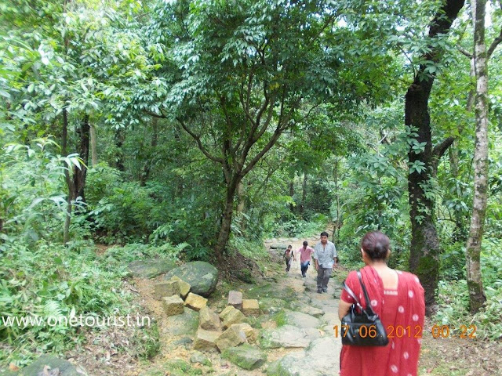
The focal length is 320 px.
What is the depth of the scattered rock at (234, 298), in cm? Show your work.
Edge pixels: (235, 290), (235, 308)
Real span ≈ 34.6 cm
Span in the image = 308 - 290 = 18 px
Depth = focal length × real span / span in the image = 320 × 34.6 / 18 = 615.1 cm
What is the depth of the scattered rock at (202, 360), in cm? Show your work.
Edge pixels: (189, 358), (212, 363)
Real span ≈ 32.9 cm
Span in the image = √((212 - 189)² + (363 - 358)²) = 24 px
Depth = focal length × real span / span in the image = 320 × 32.9 / 24 = 438.7 cm
